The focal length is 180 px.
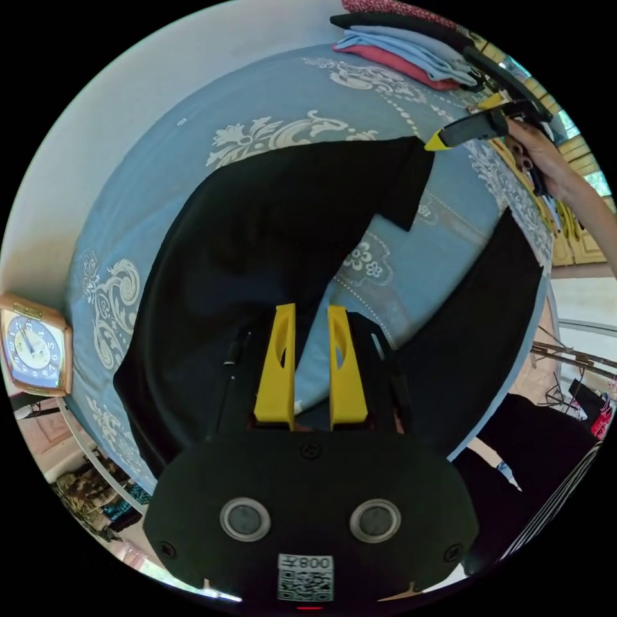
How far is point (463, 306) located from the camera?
228 millimetres

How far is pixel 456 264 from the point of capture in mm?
230

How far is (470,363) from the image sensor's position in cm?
22.2

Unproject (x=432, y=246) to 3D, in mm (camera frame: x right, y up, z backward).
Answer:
(184, 105, -229)

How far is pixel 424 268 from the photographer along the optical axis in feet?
0.759

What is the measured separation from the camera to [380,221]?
227mm

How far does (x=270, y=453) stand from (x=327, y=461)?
0.019 m

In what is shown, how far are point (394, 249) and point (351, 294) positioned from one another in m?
0.096

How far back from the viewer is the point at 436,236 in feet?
0.749

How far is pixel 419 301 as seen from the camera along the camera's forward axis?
0.233 metres

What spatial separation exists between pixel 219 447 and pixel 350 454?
0.043 m

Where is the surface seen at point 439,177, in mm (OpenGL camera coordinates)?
(234, 252, -219)

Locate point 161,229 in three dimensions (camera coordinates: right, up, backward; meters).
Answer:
(-0.257, 0.144, -0.219)

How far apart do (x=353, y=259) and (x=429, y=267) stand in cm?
12.3

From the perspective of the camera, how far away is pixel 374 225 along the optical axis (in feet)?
0.743

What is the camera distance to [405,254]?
23.0 cm

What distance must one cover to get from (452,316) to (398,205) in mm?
188
